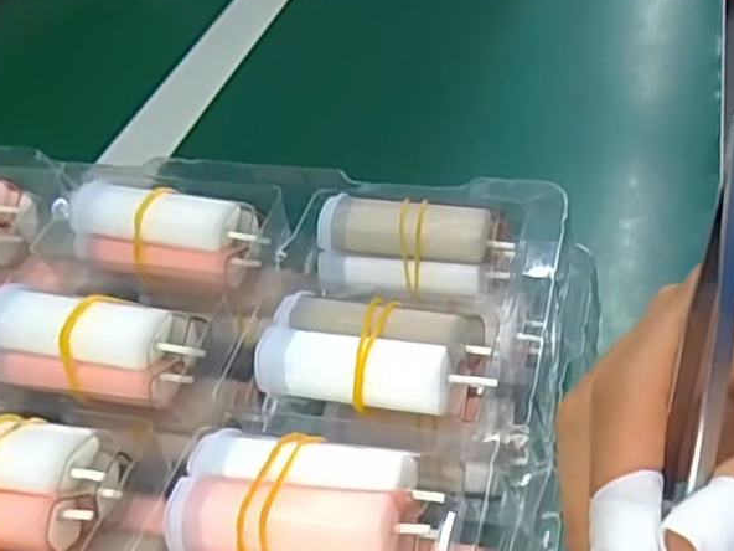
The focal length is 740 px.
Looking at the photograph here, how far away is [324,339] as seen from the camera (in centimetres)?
24.0

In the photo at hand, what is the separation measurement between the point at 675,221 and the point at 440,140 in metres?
1.126

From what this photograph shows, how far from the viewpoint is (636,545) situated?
0.135m

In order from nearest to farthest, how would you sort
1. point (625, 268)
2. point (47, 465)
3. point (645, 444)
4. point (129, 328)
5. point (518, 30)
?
point (645, 444) < point (47, 465) < point (129, 328) < point (625, 268) < point (518, 30)

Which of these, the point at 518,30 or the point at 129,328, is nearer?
the point at 129,328

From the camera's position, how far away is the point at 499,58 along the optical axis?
1.305m

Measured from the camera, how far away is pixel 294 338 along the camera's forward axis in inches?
9.52

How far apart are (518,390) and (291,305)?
8.3 cm

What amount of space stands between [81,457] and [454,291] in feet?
0.401

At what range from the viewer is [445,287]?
261 mm

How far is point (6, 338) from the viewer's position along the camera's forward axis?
0.903 feet

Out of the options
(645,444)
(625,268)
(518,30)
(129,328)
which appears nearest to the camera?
(645,444)

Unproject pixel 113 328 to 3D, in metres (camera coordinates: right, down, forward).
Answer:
(-0.078, 0.017, 0.264)

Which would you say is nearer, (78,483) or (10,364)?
(78,483)

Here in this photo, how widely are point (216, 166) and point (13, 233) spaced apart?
0.082m

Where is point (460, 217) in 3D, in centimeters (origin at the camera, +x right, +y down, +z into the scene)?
(3.4, -2.0, 25.9)

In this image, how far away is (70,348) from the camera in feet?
0.863

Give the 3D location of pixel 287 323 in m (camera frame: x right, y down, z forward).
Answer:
(-0.023, 0.015, 0.245)

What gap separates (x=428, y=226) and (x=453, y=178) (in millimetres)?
1240

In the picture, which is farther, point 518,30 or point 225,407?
point 518,30

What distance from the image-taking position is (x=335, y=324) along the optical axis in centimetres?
24.3

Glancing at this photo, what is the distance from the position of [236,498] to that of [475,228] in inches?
4.43

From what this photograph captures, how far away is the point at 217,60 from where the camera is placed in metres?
1.253
